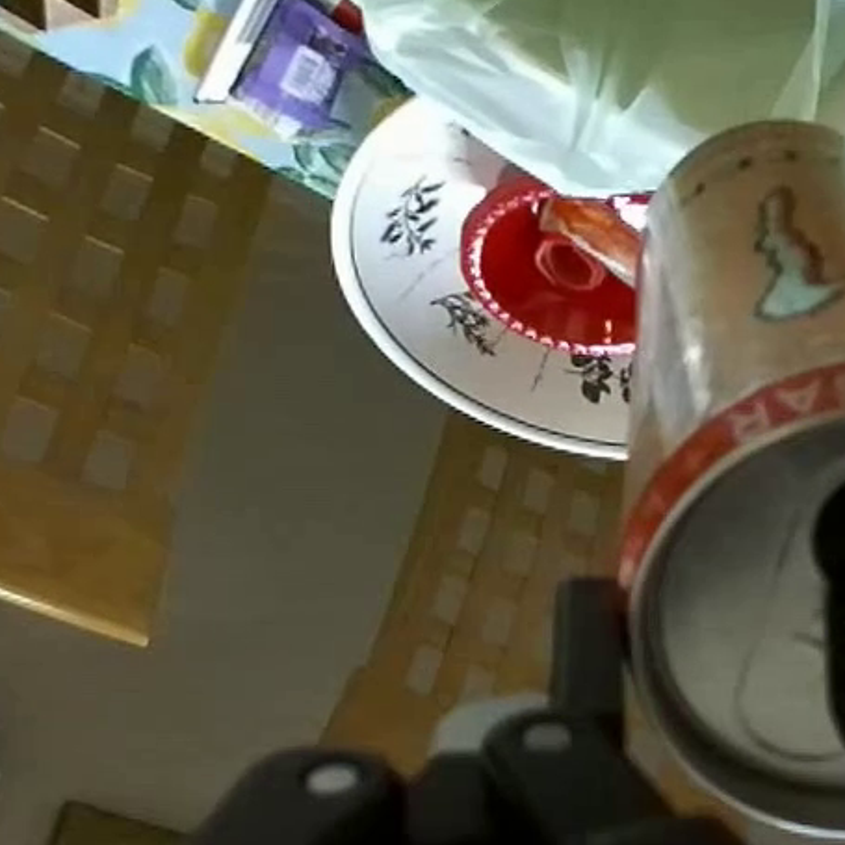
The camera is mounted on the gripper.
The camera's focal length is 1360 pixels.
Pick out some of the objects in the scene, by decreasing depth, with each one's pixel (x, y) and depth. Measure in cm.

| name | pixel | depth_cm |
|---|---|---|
| wooden chair | [502, 520] | 118.3 |
| red bowl | [541, 286] | 84.6 |
| white plate | [403, 201] | 78.3 |

